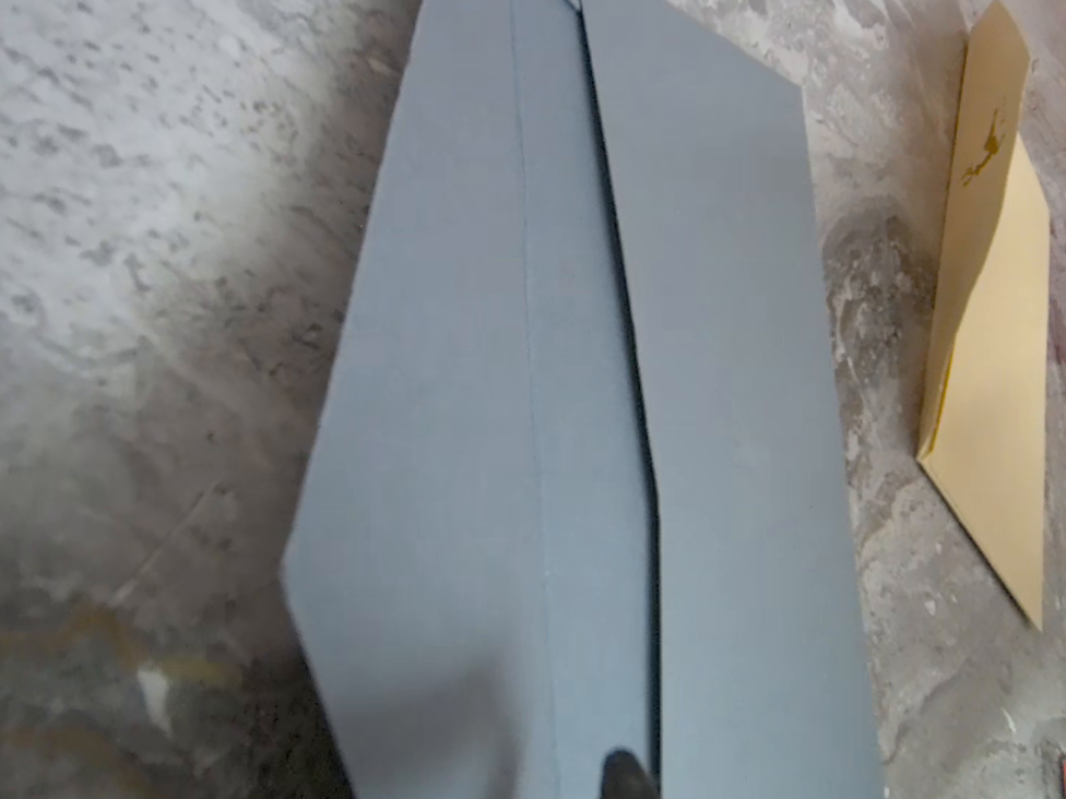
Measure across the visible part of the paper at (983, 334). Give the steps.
True size ≈ 21.2 cm
Opposite edges: (980, 549), (988, 9)
Size in pixels = √((988 - 980)² + (549 - 9)²) = 540 px
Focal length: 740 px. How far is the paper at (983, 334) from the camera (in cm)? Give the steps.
Depth = focal length · true size / size in pixels = 740 · 21.2 / 540 = 29.1 cm
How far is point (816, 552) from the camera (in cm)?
16.8
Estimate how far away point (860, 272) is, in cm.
21.9
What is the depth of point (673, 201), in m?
0.151
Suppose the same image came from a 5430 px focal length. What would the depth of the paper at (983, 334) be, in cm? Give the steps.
Depth = focal length · true size / size in pixels = 5430 · 21.2 / 540 = 213.2 cm
